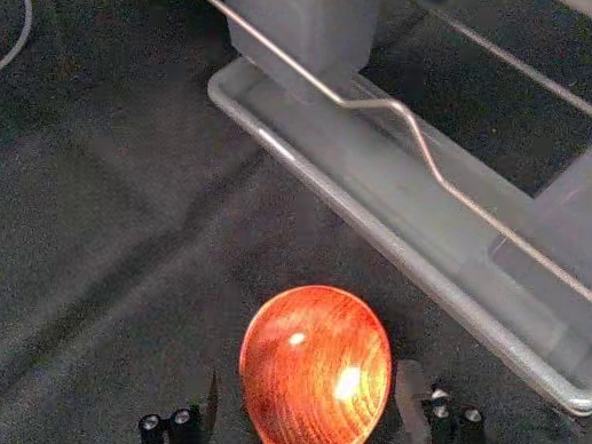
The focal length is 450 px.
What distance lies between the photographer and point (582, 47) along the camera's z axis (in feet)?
0.949

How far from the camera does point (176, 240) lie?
228mm

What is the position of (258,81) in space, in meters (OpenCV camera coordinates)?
(-0.022, -0.081, 0.256)

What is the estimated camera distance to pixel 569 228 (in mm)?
140

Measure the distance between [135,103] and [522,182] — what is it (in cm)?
22.5

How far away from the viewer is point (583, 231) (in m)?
0.136

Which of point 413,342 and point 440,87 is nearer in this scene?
point 413,342

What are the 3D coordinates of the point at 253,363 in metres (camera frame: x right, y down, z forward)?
(-0.018, 0.058, 0.187)

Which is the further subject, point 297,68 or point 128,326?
point 128,326

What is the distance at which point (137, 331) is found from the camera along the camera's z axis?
0.686 ft

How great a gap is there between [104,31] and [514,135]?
0.863 ft

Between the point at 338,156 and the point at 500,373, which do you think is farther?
the point at 338,156

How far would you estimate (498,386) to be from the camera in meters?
0.202

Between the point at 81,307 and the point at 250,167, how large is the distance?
0.110m

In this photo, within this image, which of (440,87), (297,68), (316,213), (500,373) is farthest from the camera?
(440,87)

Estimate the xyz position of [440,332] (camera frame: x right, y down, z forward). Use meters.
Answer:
(0.066, 0.051, 0.211)

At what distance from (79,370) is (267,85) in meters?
0.176

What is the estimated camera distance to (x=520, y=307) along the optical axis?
0.679 ft

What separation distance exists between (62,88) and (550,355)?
0.968ft

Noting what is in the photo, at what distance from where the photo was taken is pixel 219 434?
0.194m

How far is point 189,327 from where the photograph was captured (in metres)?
0.211

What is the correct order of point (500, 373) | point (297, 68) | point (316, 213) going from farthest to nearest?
point (316, 213) > point (500, 373) > point (297, 68)

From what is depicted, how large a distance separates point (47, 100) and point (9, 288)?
11.7cm
